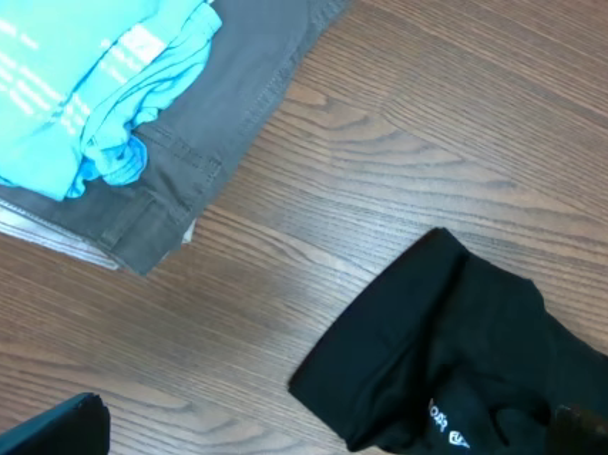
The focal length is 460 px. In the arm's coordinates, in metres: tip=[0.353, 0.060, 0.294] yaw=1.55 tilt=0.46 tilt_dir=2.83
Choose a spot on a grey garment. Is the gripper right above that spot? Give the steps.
Grey garment: pixel (131, 219)
Going straight down, the gripper lands at: (278, 288)
Offset right in the picture ≈ -0.099 m
Offset up in the picture ≈ 0.053 m
Picture right, in the arm's axes = (cos(yaw), sin(yaw)) = (cos(1.55), sin(1.55)) = (0.021, 1.000)
Picture up, in the arm's axes = (-sin(yaw), cos(yaw)) = (-1.000, 0.021)
Move = offset right · picture right + offset up · picture up = -0.099 · (0.021, 1.000) + 0.053 · (-1.000, 0.021) = (-0.055, -0.098) m
New position = tip + move = (0.353, 0.060) + (-0.055, -0.098) = (0.298, -0.038) m
Length of the move = √((-0.055)² + (-0.098)²) = 0.112 m
Lined up (within 0.02 m)? 0.112 ≥ 0.02, so no
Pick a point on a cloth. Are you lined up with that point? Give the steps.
Cloth: pixel (437, 376)
Going straight down, the gripper lands at: (278, 288)
Offset right in the picture ≈ 0.141 m
Offset up in the picture ≈ -0.076 m
Picture right, in the arm's axes = (cos(yaw), sin(yaw)) = (cos(1.55), sin(1.55)) = (0.021, 1.000)
Picture up, in the arm's axes = (-sin(yaw), cos(yaw)) = (-1.000, 0.021)
Move = offset right · picture right + offset up · picture up = 0.141 · (0.021, 1.000) + (-0.076) · (-1.000, 0.021) = (0.079, 0.139) m
New position = tip + move = (0.353, 0.060) + (0.079, 0.139) = (0.432, 0.199) m
Length of the move = √(0.079² + 0.139²) = 0.160 m
Lined up (within 0.02 m)? 0.160 ≥ 0.02, so no
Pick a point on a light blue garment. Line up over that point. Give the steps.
Light blue garment: pixel (26, 83)
Going straight down, the gripper lands at: (278, 288)
Offset right in the picture ≈ -0.157 m
Offset up in the picture ≈ 0.134 m
Picture right, in the arm's axes = (cos(yaw), sin(yaw)) = (cos(1.55), sin(1.55)) = (0.021, 1.000)
Picture up, in the arm's axes = (-sin(yaw), cos(yaw)) = (-1.000, 0.021)
Move = offset right · picture right + offset up · picture up = -0.157 · (0.021, 1.000) + 0.134 · (-1.000, 0.021) = (-0.137, -0.154) m
New position = tip + move = (0.353, 0.060) + (-0.137, -0.154) = (0.216, -0.094) m
Length of the move = √((-0.137)² + (-0.154)²) = 0.206 m
Lined up before the move (within 0.02 m)? 0.206 ≥ 0.02, so no
